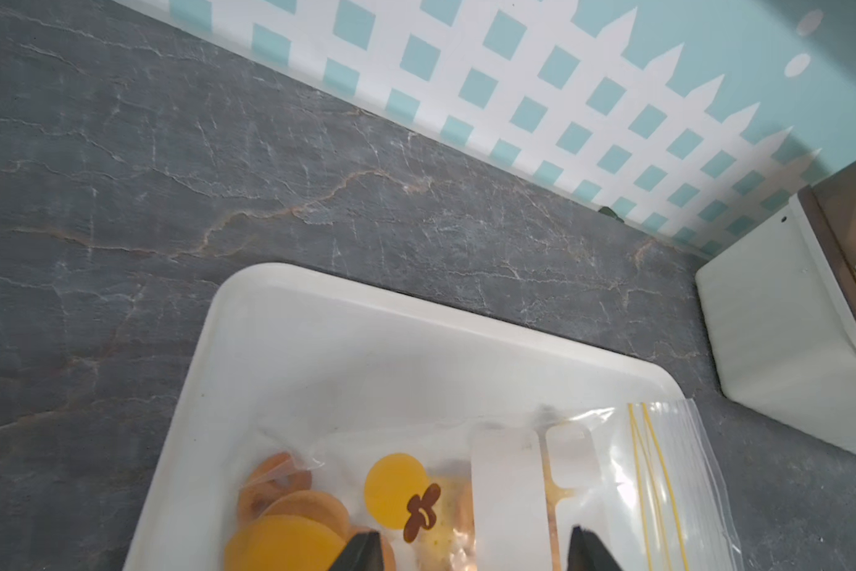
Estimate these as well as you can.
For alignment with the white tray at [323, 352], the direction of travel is left.
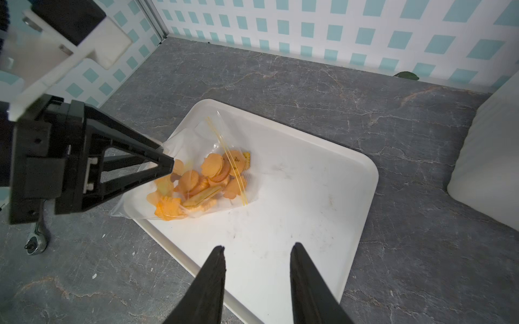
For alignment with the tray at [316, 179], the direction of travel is right.
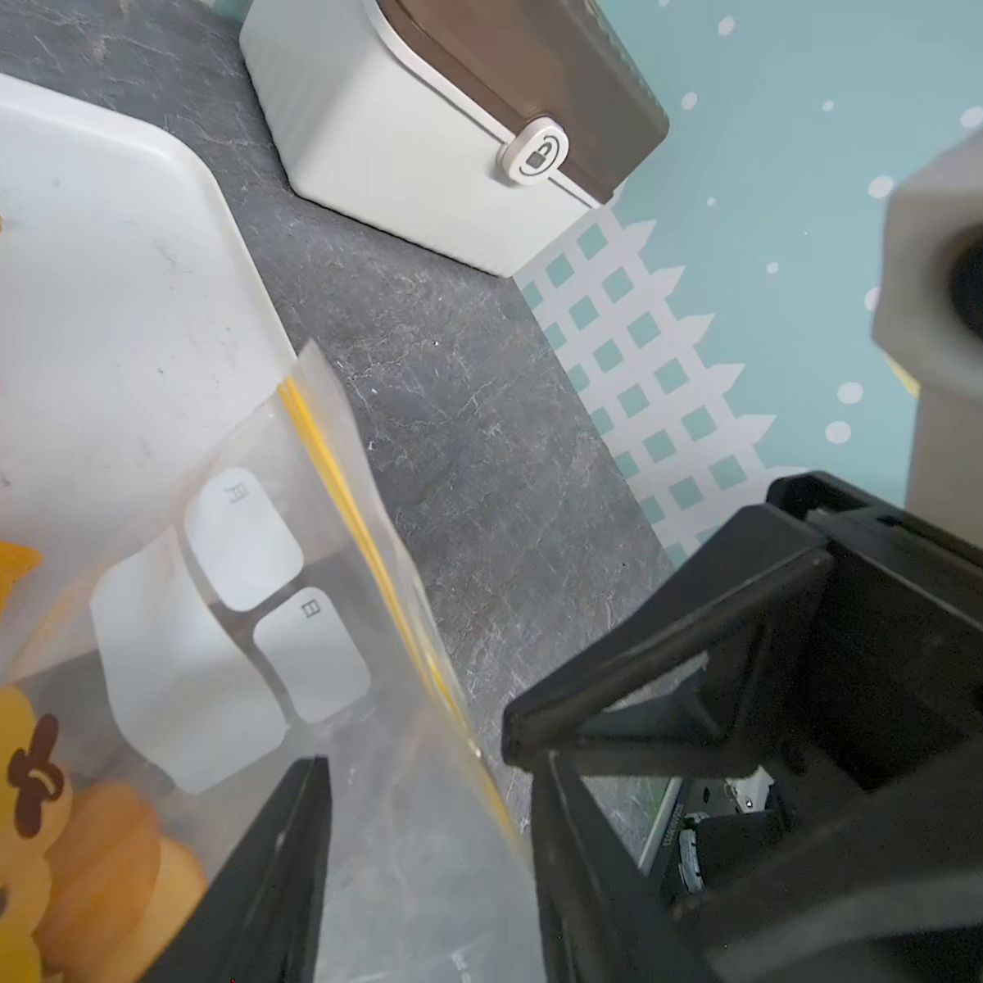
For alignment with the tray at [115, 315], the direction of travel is left.
